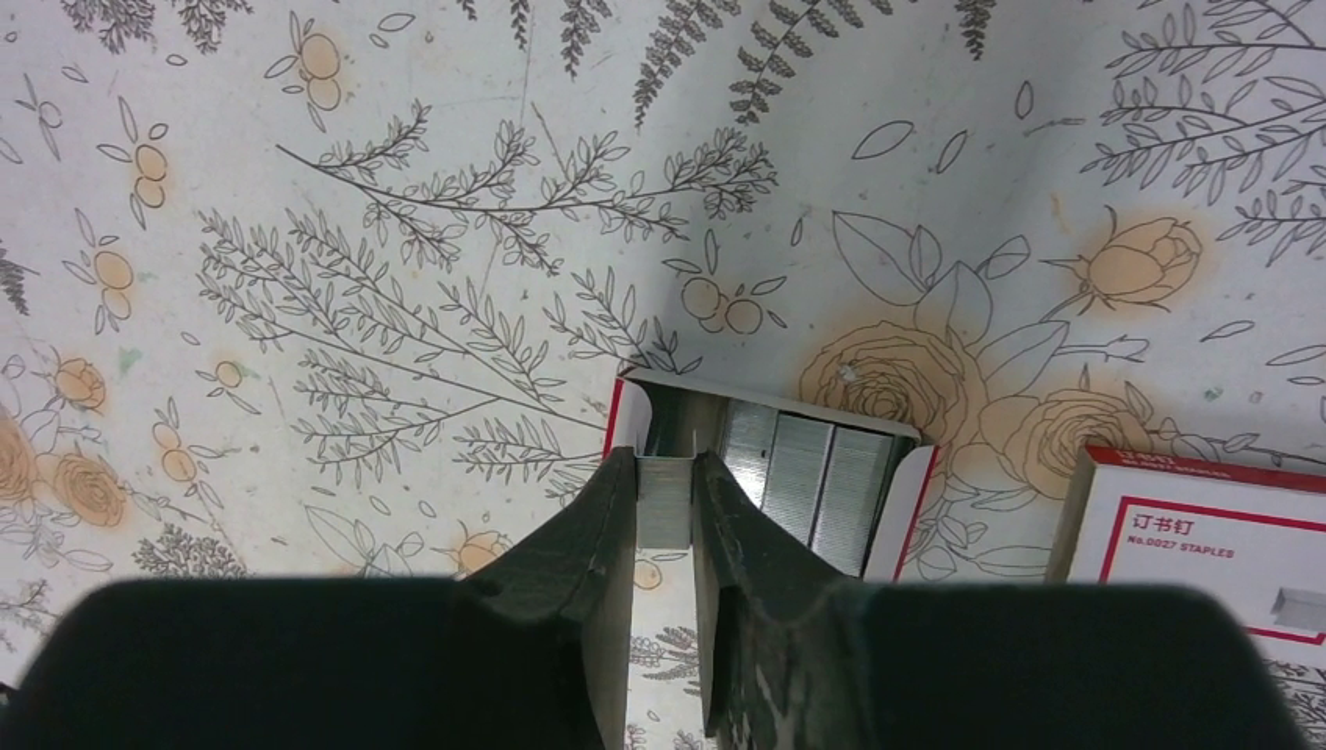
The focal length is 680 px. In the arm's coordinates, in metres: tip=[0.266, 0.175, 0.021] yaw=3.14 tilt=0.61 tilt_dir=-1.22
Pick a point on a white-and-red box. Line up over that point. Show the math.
White-and-red box: at (1207, 527)
Spot straight below the gripper: (665, 465)
Offset right in the picture: about 0.109 m
Offset up in the picture: about -0.006 m
Picture right, in the arm's axes = (cos(yaw), sin(yaw)) = (cos(3.14), sin(3.14)) = (-1.000, 0.002)
Picture up, in the arm's axes = (-sin(yaw), cos(yaw)) = (-0.002, -1.000)
Move = offset right * picture right + offset up * picture up = 0.109 * (-1.000, 0.002) + (-0.006) * (-0.002, -1.000) = (-0.109, 0.006) m
New position = tip + move = (0.266, 0.175) + (-0.109, 0.006) = (0.157, 0.181) m
Length of the move = sqrt((-0.109)^2 + 0.006^2) = 0.109 m
Lined up before the move (within 0.02 m)? 0.109 >= 0.02, so no
